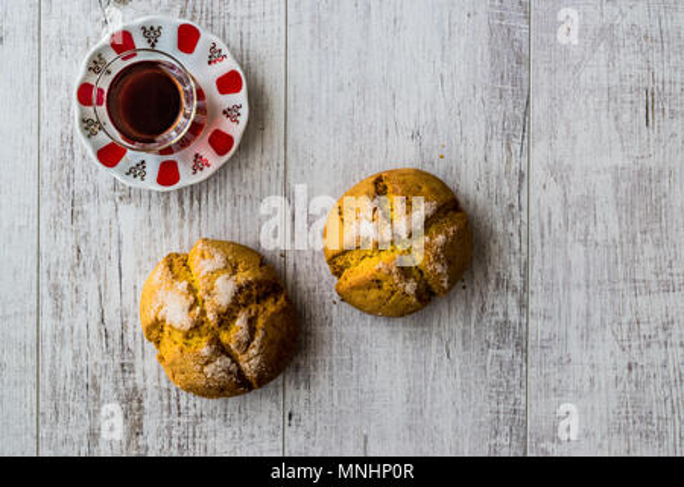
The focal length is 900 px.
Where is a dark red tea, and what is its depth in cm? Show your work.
Pixel: (145, 101)
Endpoints: (137, 140), (151, 61)
Apparent span = sqrt((151 - 137)^2 + (140 - 61)^2) = 80 px
Physical span ≈ 4.9 cm
Depth = focal length * physical span / apparent span = 900 * 4.9 / 80 = 55.1 cm
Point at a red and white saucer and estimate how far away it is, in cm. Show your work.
Pixel: (209, 85)
Endpoints: (143, 187), (193, 23)
Apparent span = sqrt((193 - 143)^2 + (187 - 23)^2) = 171 px
Physical span ≈ 10.7 cm
Depth = focal length * physical span / apparent span = 900 * 10.7 / 171 = 56.3 cm
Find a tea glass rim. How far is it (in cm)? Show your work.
Pixel: (119, 137)
Endpoints: (133, 149), (152, 49)
Apparent span = sqrt((152 - 133)^2 + (149 - 49)^2) = 102 px
Physical span ≈ 6.2 cm
Depth = focal length * physical span / apparent span = 900 * 6.2 / 102 = 54.7 cm
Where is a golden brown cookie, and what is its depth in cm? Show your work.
Pixel: (218, 318)
Endpoints: (164, 257), (271, 379)
Apparent span = sqrt((271 - 164)^2 + (379 - 257)^2) = 162 px
Physical span ≈ 9.7 cm
Depth = focal length * physical span / apparent span = 900 * 9.7 / 162 = 53.9 cm
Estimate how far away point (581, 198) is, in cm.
58.2
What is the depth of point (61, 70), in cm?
57.6
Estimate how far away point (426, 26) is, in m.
0.58
